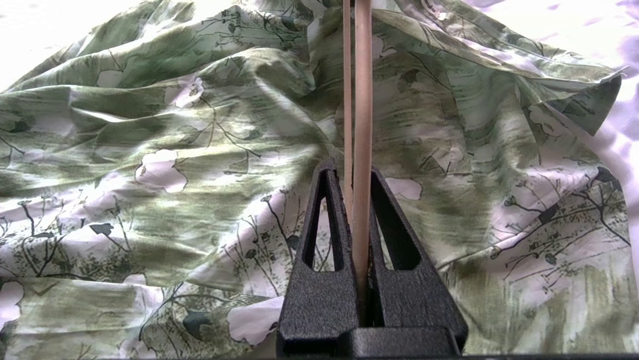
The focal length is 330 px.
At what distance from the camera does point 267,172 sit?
0.951 ft

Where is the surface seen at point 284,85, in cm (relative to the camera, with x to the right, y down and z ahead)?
(-3.2, -8.8, 30.6)

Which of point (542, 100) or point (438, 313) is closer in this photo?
point (438, 313)

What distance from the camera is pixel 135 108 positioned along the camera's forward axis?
309 mm

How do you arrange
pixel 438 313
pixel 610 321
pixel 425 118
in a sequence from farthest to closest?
pixel 425 118 → pixel 610 321 → pixel 438 313

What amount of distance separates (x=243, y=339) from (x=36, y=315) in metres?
0.160

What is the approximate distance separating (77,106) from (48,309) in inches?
6.92

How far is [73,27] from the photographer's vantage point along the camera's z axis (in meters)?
0.372

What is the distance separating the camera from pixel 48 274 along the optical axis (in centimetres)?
25.4

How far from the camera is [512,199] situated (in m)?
0.250

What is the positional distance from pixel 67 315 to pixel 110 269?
1.59 inches

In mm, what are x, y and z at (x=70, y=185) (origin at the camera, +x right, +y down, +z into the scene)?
(-223, 5, 292)

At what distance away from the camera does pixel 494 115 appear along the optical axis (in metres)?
0.284

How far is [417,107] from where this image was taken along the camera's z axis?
306mm

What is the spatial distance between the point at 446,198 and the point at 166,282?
234 millimetres

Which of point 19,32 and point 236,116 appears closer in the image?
point 236,116

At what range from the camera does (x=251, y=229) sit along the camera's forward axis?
25.5cm

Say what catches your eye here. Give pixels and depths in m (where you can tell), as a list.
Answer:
- shirt [171,124]: 0.307 m
- hanger [362,72]
